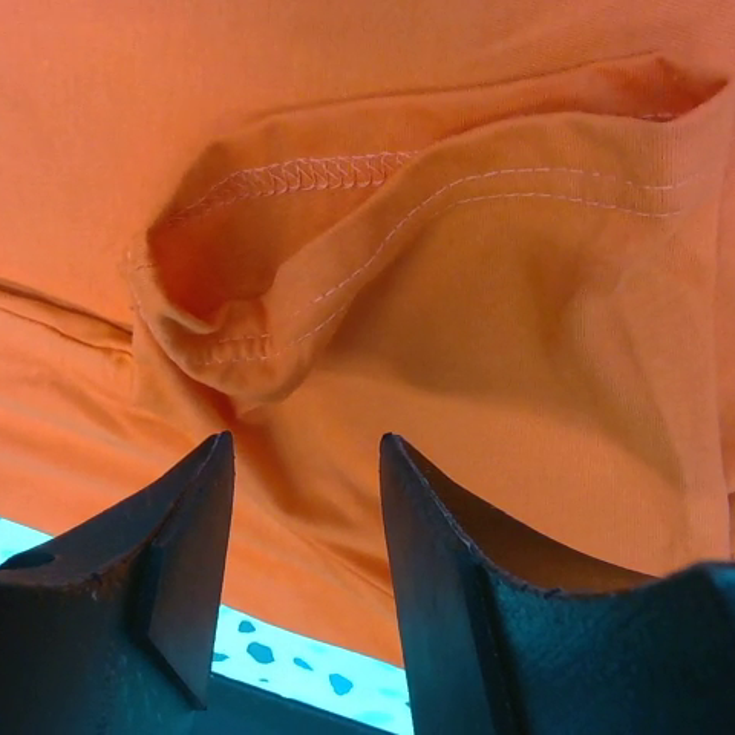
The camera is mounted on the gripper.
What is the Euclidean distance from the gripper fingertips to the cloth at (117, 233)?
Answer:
~0.081 metres.
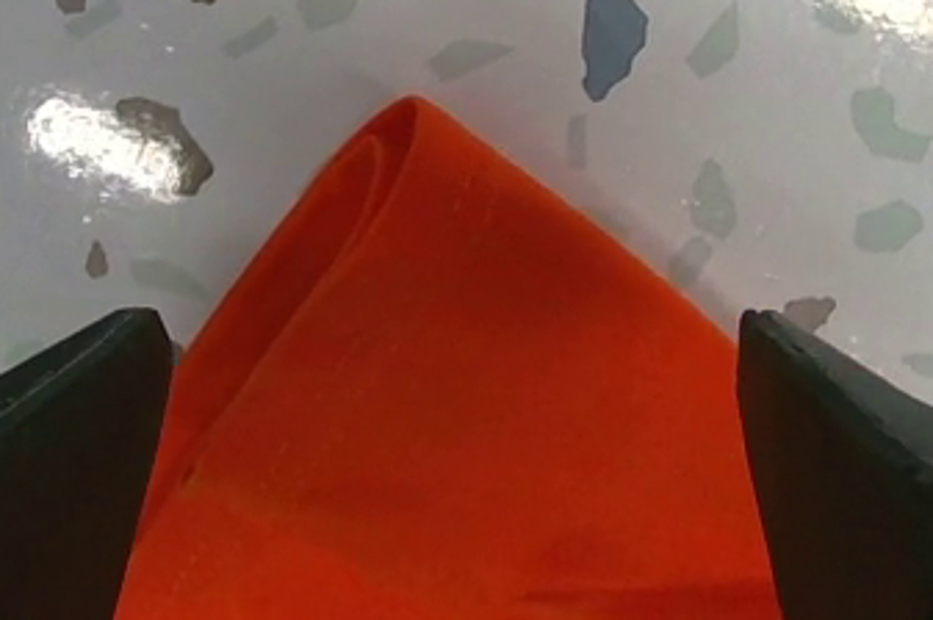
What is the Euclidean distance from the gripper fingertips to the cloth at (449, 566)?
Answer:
~0.084 metres.
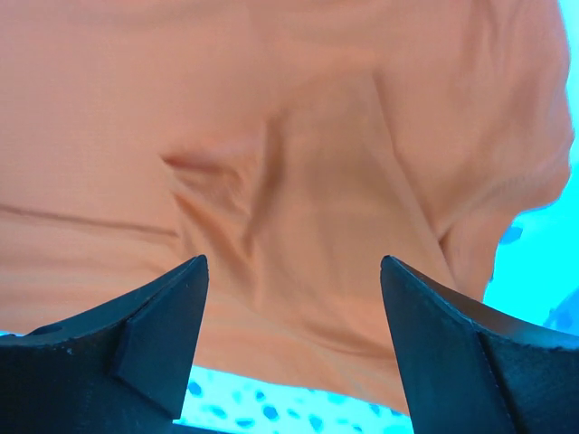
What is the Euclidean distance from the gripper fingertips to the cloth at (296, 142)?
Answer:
~0.093 metres.
